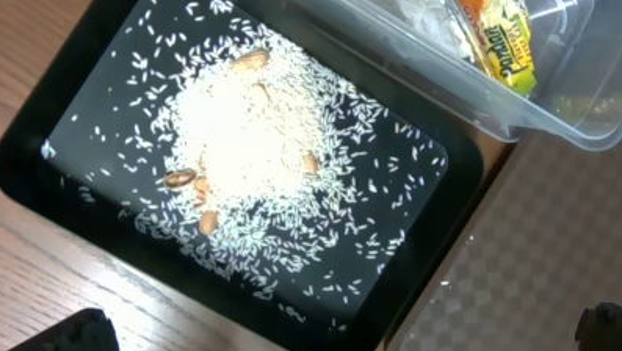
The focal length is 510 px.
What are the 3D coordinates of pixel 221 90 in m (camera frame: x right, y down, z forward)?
(-0.061, -0.059, 0.354)

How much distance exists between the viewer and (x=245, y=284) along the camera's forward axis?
37.1 cm

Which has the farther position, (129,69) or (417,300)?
(417,300)

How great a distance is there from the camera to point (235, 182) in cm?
36.2

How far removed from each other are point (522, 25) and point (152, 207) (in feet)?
0.94

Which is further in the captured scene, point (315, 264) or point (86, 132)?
point (315, 264)

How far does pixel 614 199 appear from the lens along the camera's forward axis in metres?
0.40

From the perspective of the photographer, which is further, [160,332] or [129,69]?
[160,332]

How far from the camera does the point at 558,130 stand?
0.28 metres

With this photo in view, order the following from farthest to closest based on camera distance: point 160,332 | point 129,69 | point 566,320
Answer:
point 566,320 → point 160,332 → point 129,69

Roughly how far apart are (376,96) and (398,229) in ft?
0.33

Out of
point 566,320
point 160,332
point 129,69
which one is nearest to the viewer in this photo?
point 129,69

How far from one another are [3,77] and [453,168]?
316 mm

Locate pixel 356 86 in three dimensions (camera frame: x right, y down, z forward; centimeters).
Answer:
(3.3, -6.4, 36.5)

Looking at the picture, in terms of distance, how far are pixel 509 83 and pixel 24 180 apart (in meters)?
0.34

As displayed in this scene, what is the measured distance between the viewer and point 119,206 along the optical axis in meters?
0.35

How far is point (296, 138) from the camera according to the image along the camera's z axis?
36.3 cm

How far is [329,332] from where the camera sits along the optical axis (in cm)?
38.1

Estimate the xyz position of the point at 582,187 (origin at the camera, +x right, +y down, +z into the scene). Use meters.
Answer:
(0.219, 0.010, 0.396)

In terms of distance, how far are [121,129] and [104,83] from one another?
0.105 feet

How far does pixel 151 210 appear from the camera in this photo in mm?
358

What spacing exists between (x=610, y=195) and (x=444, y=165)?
0.15 m

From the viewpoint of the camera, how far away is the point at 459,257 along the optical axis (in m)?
0.39
